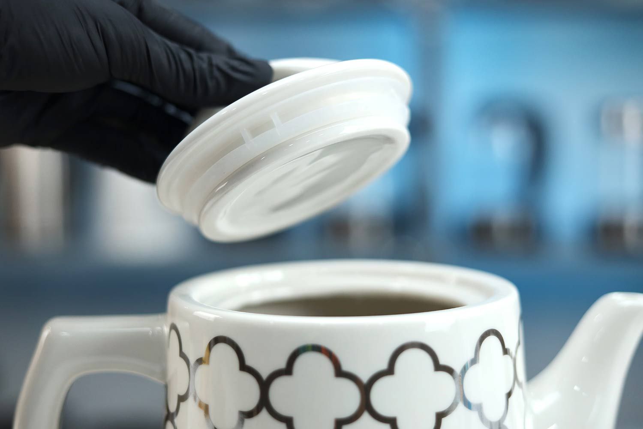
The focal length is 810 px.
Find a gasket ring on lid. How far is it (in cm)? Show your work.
Position in the image: (290, 150)
Endpoints: (168, 208), (410, 91)
Apparent span = sqrt((410 - 168)**2 + (208 - 91)**2) = 269 px
True span ~ 7.3 cm
Depth = focal length * true span / apparent span = 810 * 7.3 / 269 = 22.0 cm
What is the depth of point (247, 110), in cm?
21.3
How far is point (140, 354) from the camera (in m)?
0.24
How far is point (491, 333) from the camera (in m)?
0.22
